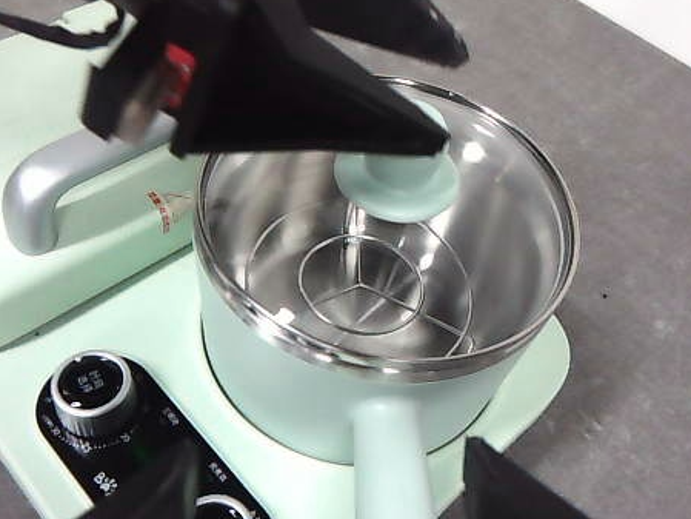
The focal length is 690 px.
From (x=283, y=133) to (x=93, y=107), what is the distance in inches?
2.17

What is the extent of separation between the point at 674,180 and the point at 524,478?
0.51 metres

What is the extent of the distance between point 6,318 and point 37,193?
0.06 metres

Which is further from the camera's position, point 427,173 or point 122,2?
point 427,173

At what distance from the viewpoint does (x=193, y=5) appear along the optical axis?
184 mm

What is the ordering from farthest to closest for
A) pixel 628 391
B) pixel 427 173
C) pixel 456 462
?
pixel 628 391 > pixel 456 462 > pixel 427 173

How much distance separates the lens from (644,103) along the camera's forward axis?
24.01 inches

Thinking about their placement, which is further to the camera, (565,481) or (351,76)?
(565,481)

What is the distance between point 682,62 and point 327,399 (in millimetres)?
558

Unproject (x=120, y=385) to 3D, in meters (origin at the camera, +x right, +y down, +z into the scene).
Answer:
(-0.097, 0.054, 0.294)

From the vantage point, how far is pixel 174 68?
0.20 m

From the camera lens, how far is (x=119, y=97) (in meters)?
0.20

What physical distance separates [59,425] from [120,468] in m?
0.03

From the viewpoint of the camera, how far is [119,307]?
34.2 centimetres

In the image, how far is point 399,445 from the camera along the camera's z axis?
0.25 meters

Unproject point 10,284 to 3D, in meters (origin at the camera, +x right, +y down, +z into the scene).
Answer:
(-0.148, 0.011, 0.304)

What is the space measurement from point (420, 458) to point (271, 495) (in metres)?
0.08

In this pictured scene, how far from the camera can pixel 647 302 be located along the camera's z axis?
46.9 centimetres

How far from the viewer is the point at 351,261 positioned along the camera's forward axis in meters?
0.32

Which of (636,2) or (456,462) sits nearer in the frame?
(456,462)

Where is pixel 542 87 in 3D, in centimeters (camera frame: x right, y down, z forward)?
(16.8, -14.6, 60.6)

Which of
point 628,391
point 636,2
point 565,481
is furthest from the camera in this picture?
point 636,2

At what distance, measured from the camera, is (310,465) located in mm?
306
